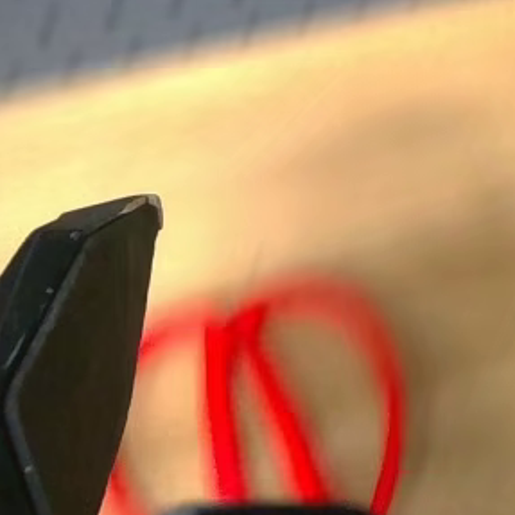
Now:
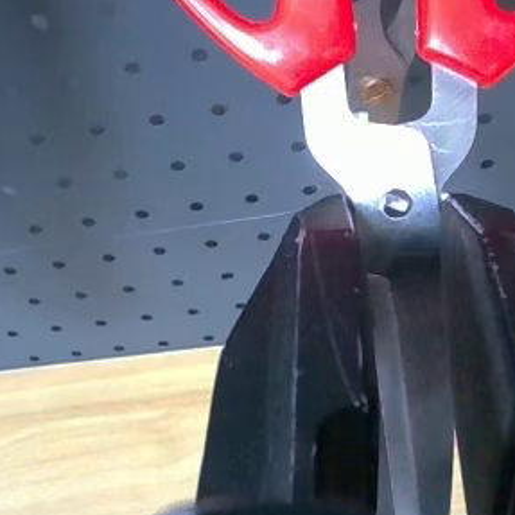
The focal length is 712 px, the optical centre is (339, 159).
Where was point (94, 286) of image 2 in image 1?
out of view
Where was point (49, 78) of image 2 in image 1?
out of view
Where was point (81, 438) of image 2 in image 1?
out of view
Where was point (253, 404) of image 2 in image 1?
on the gripper
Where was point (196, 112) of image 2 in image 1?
out of view
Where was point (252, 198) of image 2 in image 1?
out of view
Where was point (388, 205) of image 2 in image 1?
out of view
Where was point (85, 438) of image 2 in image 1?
out of view
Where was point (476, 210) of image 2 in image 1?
on the gripper
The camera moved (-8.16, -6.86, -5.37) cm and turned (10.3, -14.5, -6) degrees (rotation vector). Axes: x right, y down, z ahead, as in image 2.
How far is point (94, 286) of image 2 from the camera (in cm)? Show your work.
In image 1: out of view, so can't triangulate
Estimated depth ≈ 33.4 cm
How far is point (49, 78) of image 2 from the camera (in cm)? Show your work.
In image 1: out of view, so can't triangulate
Estimated depth ≈ 24.9 cm
